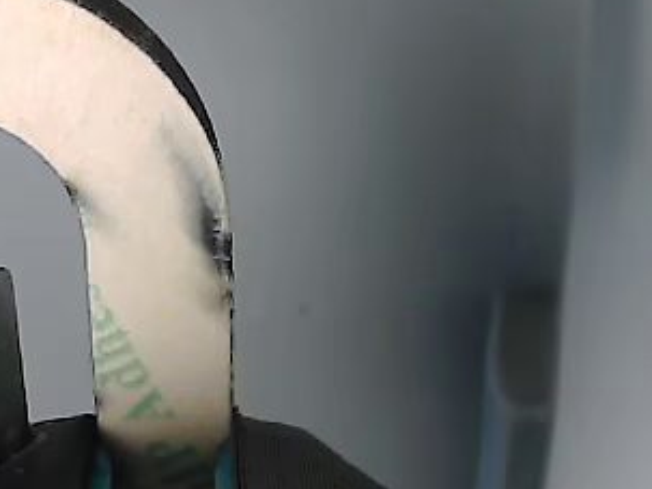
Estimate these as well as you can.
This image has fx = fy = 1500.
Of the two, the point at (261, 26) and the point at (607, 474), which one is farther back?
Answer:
point at (607, 474)
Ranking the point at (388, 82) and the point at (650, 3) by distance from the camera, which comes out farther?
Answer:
point at (650, 3)
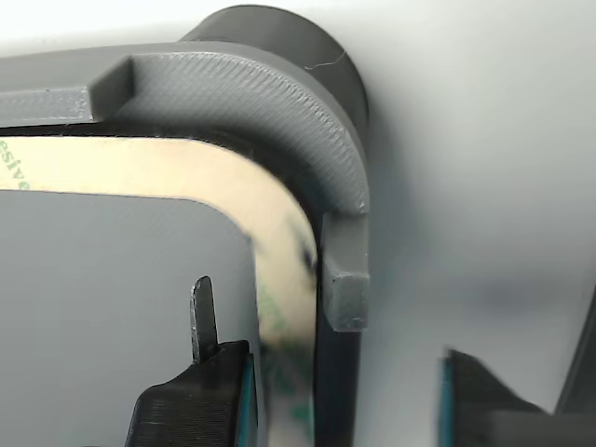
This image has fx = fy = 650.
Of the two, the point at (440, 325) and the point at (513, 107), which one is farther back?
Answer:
point at (440, 325)
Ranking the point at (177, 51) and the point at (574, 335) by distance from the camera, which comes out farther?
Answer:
point at (574, 335)
